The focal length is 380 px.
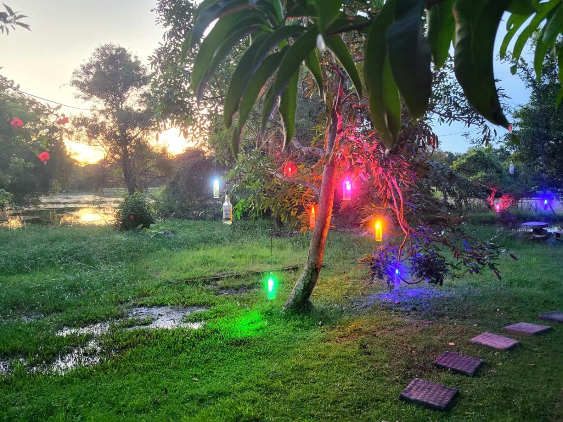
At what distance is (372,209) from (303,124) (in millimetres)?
4205

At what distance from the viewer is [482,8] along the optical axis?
0.48 metres

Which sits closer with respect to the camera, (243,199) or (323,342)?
(323,342)

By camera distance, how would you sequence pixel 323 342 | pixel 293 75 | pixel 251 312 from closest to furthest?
pixel 293 75 → pixel 323 342 → pixel 251 312

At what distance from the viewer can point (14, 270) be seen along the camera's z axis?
17.5ft

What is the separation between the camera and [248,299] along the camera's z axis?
14.1 ft

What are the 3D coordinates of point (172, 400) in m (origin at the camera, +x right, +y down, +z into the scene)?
(-0.65, 1.14, 2.25)

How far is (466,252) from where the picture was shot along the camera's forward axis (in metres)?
3.16

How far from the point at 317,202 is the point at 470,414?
2.92m

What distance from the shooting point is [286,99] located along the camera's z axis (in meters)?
0.63

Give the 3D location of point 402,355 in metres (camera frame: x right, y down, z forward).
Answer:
(0.90, 1.08, 2.80)

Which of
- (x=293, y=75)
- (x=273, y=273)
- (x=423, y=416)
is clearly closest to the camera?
(x=293, y=75)

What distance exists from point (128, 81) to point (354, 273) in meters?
10.8

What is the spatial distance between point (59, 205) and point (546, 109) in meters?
18.5

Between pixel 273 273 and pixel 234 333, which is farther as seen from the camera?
pixel 273 273

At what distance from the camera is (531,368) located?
258 centimetres

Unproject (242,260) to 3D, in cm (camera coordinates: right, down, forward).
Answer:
(-63, 80, 613)

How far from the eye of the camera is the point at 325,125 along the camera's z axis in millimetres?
4066

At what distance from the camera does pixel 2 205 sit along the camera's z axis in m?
9.16

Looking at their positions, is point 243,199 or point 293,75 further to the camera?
point 243,199

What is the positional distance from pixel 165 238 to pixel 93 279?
9.80 ft

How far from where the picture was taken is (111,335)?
329 centimetres

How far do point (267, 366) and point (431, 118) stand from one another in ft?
8.97
